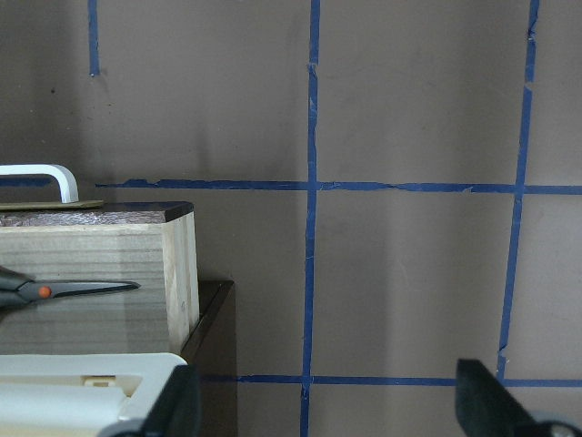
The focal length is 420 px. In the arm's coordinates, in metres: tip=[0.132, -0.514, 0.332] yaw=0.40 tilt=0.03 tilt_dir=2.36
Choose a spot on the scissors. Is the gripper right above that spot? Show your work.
Scissors: pixel (19, 289)
Going straight down, the gripper lands at: (306, 242)
Offset right in the picture ~ -0.240 m
Offset up in the picture ~ -0.009 m
Picture right, in the arm's axes = (cos(yaw), sin(yaw)) = (cos(0.40), sin(0.40)) = (0.921, 0.389)
Picture up, in the arm's axes = (-sin(yaw), cos(yaw)) = (-0.389, 0.921)
Move = offset right * picture right + offset up * picture up = -0.240 * (0.921, 0.389) + (-0.009) * (-0.389, 0.921) = (-0.218, -0.102) m
Target = tip + move = (0.132, -0.514) + (-0.218, -0.102) = (-0.086, -0.616) m
Distance to move = sqrt((-0.218)**2 + (-0.102)**2) = 0.241 m
Lined up (within 0.02 m)? 0.241 >= 0.02, so no
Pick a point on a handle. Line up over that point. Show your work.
Handle: pixel (61, 173)
Going straight down, the gripper lands at: (306, 242)
Offset right in the picture ~ -0.221 m
Offset up in the picture ~ 0.085 m
Picture right, in the arm's axes = (cos(yaw), sin(yaw)) = (cos(0.40), sin(0.40)) = (0.921, 0.389)
Picture up, in the arm's axes = (-sin(yaw), cos(yaw)) = (-0.389, 0.921)
Move = offset right * picture right + offset up * picture up = -0.221 * (0.921, 0.389) + 0.085 * (-0.389, 0.921) = (-0.237, -0.008) m
Target = tip + move = (0.132, -0.514) + (-0.237, -0.008) = (-0.105, -0.522) m
Distance to move = sqrt((-0.237)**2 + (-0.008)**2) = 0.237 m
Lined up before the move (within 0.02 m)? 0.237 >= 0.02, so no
